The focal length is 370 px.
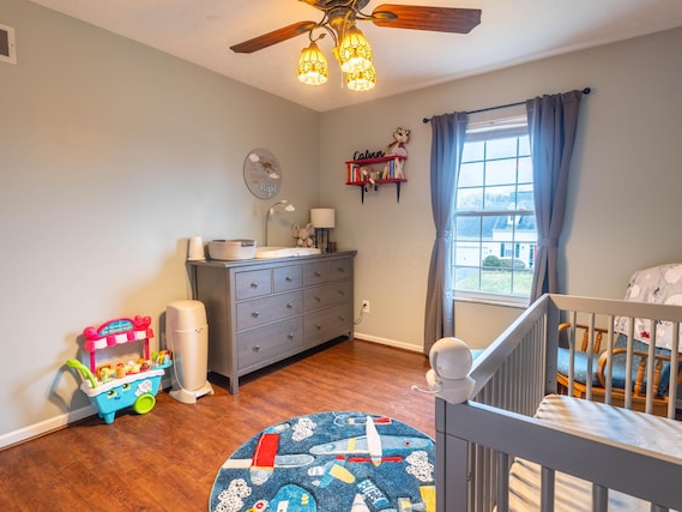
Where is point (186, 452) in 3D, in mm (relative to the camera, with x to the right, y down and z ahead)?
(-817, 1040, 1962)

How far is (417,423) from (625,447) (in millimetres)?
1681

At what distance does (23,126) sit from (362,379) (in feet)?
8.66

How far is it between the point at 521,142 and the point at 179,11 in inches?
98.6

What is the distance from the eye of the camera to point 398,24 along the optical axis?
1.66 meters

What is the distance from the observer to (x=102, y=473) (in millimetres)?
1809

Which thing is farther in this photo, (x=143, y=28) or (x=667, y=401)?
(x=143, y=28)

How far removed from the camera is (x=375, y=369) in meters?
3.02

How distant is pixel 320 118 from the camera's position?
395 cm

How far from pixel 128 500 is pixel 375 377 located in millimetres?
1744

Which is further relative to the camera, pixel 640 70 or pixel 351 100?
pixel 351 100

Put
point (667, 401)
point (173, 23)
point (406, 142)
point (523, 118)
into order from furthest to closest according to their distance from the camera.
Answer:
point (406, 142)
point (523, 118)
point (173, 23)
point (667, 401)

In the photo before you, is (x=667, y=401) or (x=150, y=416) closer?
(x=667, y=401)

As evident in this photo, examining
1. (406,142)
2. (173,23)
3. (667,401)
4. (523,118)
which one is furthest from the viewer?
(406,142)

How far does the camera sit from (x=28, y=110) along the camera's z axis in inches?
80.4

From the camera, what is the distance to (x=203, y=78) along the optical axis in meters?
2.85

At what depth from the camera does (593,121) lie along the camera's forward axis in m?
2.49

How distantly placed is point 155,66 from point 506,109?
2590 millimetres

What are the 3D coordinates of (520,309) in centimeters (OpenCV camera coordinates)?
(143, 43, 289)

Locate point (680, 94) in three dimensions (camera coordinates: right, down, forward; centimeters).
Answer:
(210, -100, 223)

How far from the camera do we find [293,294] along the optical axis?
306 centimetres

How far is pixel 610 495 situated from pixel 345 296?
9.04 ft

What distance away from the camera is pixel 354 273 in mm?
3801
